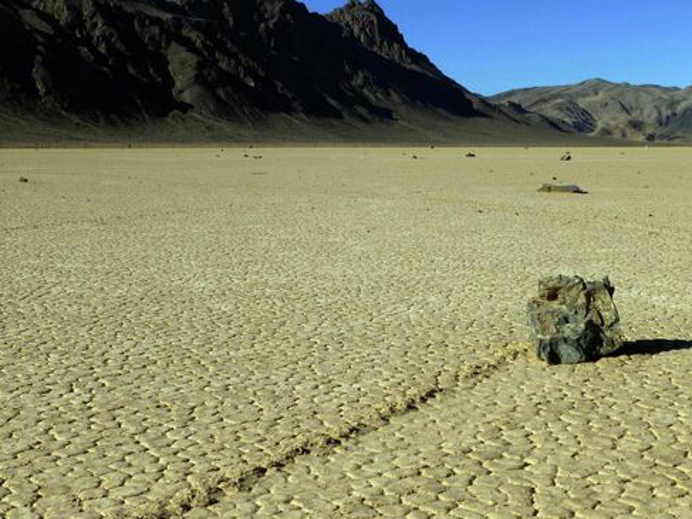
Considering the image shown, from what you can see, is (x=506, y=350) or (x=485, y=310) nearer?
(x=506, y=350)

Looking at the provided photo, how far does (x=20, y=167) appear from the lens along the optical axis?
37.8 m

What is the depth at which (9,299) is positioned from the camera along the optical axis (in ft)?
30.0

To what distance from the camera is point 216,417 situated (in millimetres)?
5612

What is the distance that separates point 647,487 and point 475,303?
450 cm

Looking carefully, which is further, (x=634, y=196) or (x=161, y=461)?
(x=634, y=196)

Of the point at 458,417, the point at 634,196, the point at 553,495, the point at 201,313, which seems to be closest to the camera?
the point at 553,495

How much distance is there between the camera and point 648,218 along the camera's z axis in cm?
1692

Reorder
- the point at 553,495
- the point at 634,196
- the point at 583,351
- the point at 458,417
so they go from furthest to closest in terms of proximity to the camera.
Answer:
the point at 634,196, the point at 583,351, the point at 458,417, the point at 553,495

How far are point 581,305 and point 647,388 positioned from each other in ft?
3.11

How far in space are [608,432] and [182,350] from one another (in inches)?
122

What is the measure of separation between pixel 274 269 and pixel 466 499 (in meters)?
6.78

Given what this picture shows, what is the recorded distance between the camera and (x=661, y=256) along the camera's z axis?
39.4 ft

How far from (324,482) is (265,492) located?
0.27 metres

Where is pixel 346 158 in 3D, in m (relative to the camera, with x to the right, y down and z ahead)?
(0.00, -4.62, 48.85)

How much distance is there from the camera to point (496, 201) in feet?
67.7

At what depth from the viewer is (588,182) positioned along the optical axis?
92.2ft

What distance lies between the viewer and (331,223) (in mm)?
15817

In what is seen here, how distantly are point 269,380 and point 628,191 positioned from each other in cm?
1931

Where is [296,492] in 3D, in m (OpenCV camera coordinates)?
(-0.21, 0.98, 4.49)

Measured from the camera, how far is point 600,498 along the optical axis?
173 inches

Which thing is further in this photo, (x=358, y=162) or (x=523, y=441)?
(x=358, y=162)

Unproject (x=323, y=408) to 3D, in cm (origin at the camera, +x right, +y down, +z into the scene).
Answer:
(-12, 80, 576)
